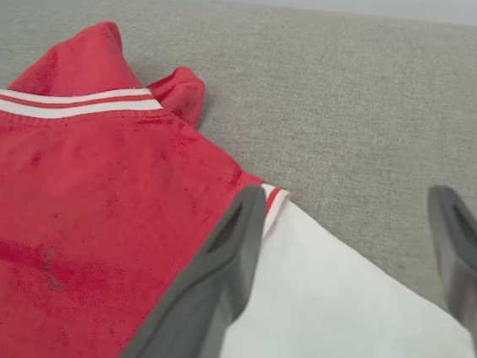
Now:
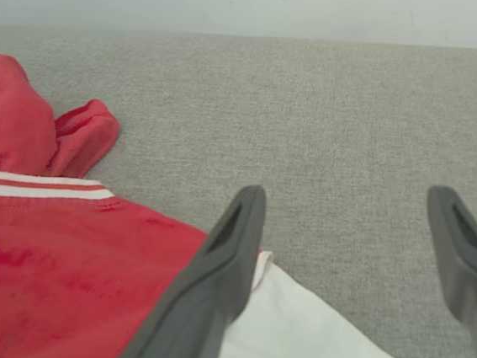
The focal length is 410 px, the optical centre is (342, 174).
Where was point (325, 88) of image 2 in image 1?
[394, 72]
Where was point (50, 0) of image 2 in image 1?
out of view
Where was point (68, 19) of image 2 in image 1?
out of view
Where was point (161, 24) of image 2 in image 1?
out of view
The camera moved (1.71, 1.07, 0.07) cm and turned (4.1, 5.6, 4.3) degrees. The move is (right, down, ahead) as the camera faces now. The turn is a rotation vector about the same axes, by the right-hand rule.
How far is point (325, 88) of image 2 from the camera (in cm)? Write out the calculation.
Match in image 1: (394, 72)
Lens distortion: small
Without the rotation = (394, 72) rotated by (-4.1, -5.6, -4.3) degrees = (347, 101)
Shift in x = 347 - 325 = 22 px
Pixels from centre = 347 - 342 = 5 px
Depth = (focal length × move right - pixels from centre × move ahead) / shift = (410 × 1.71 - 5 × 0.07) / 22 = (701.1 - 0.35) / 22 = 700.75 / 22 = 31.9 cm
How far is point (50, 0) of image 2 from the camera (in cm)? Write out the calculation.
Match in image 1: out of view, so can't triangulate
Estimated depth ≈ 52.6 cm
